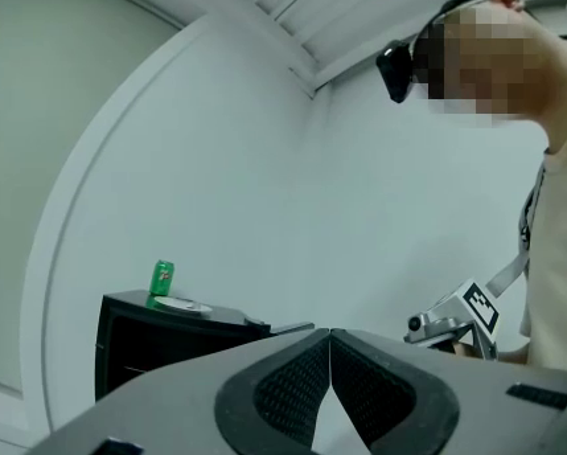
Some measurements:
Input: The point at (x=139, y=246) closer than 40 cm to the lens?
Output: no
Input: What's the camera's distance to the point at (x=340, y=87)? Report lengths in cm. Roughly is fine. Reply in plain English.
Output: The camera sees the point at (x=340, y=87) at a depth of 136 cm.
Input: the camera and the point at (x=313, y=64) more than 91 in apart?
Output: no
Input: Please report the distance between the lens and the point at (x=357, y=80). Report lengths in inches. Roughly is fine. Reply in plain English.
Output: The depth of the point at (x=357, y=80) is 50 in.
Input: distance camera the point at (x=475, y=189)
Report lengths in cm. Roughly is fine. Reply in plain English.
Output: The camera sees the point at (x=475, y=189) at a depth of 51 cm.
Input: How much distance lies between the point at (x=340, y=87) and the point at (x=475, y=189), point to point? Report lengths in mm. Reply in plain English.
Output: Going straight from the point at (x=340, y=87) to the point at (x=475, y=189) covers 1319 mm.
